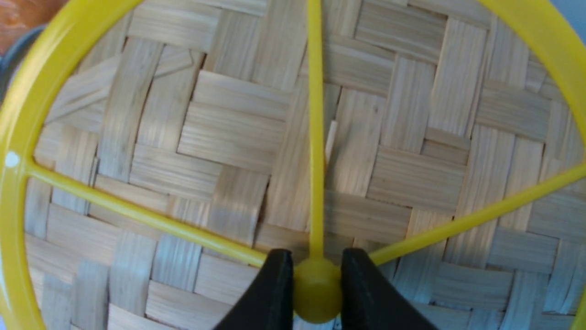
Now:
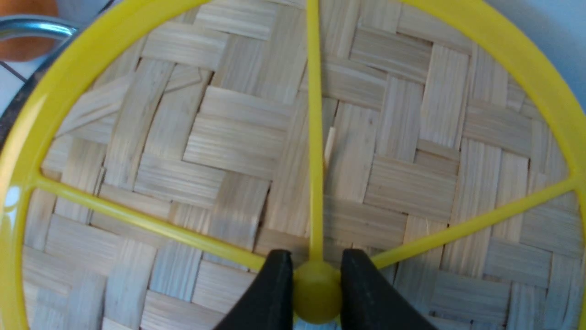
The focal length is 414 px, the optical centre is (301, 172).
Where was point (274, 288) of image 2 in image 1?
on the gripper
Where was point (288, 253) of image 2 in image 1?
on the gripper
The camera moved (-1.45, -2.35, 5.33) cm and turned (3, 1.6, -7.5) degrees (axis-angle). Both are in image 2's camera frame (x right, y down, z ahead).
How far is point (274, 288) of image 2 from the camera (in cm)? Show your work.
Match in image 1: it moves with the camera, so can't triangulate
Depth ≈ 9.1 cm
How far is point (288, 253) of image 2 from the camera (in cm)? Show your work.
Match in image 1: it moves with the camera, so can't triangulate
Depth ≈ 11.0 cm
